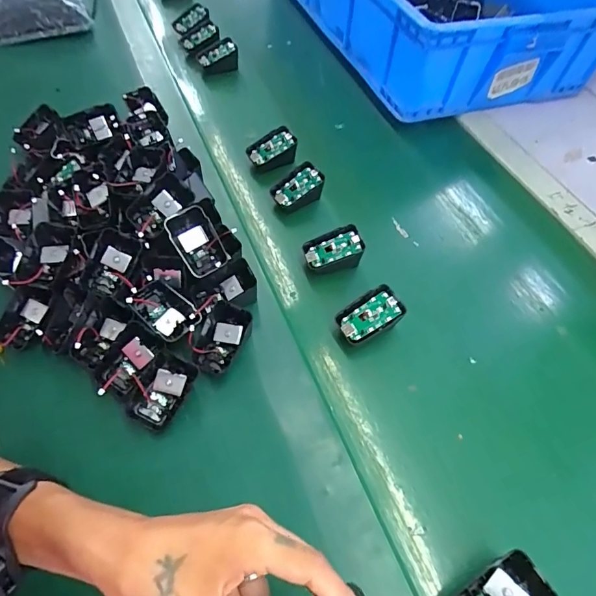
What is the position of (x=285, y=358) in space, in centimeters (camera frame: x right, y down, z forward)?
(-1.3, 6.3, 44.2)

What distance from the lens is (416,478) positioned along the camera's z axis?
49.0cm

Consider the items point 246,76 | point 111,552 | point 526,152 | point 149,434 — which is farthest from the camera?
point 246,76

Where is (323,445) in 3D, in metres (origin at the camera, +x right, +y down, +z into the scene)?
(0.023, 0.135, 0.389)

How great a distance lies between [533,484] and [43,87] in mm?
986

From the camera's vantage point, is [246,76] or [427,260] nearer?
[427,260]

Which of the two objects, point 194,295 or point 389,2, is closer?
point 194,295

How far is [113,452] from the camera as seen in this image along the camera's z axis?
0.39 meters

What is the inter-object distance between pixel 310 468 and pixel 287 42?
80.4cm

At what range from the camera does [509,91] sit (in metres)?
0.71

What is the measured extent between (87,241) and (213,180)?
7.88 inches

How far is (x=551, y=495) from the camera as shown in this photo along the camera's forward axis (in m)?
0.47

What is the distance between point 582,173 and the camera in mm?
646

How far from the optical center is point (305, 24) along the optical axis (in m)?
0.83

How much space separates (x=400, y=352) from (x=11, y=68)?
2.813ft

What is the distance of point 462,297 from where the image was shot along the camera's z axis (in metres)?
0.51

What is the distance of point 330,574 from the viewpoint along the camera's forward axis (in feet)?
0.76

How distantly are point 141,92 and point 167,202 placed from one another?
0.26 metres

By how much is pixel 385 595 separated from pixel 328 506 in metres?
0.07

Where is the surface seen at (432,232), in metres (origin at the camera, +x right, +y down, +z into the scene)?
(0.177, -0.087, 0.560)

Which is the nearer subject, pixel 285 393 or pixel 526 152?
pixel 285 393

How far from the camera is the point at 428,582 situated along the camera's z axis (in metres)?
0.34

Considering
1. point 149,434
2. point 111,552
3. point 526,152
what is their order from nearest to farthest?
1. point 111,552
2. point 149,434
3. point 526,152
